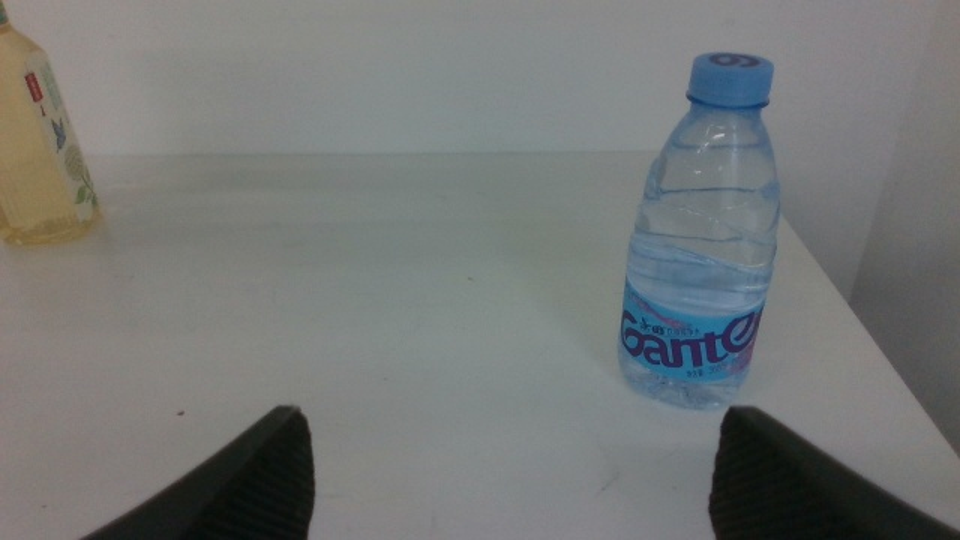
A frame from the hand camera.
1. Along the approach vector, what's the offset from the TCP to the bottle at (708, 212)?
17.7 centimeters
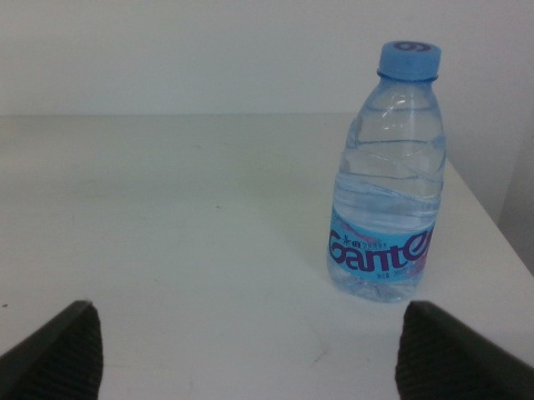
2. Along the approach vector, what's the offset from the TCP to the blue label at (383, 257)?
18.3 centimeters
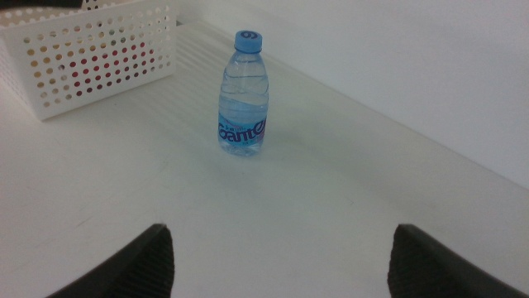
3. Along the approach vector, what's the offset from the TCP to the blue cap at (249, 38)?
33.3 centimeters
